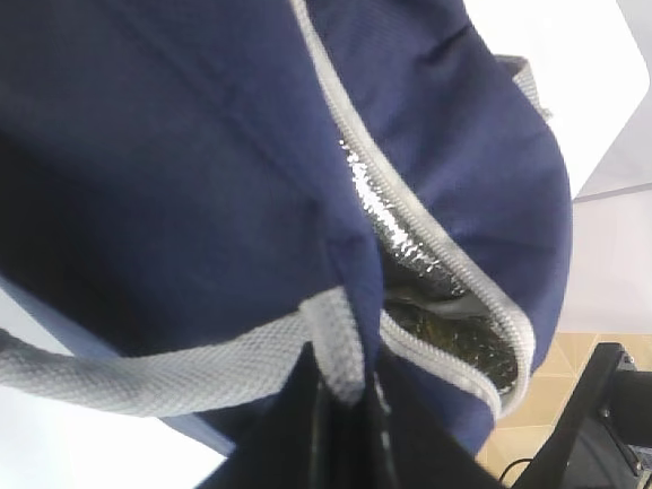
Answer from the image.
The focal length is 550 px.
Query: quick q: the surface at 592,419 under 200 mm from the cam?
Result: No.
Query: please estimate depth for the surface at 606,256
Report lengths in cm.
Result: 105.0 cm.
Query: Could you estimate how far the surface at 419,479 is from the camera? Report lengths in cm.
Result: 7.0 cm.
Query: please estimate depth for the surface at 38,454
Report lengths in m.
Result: 0.268 m.
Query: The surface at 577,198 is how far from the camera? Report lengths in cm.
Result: 97.9 cm.
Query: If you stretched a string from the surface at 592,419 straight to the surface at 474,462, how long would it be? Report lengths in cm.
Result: 52.6 cm.
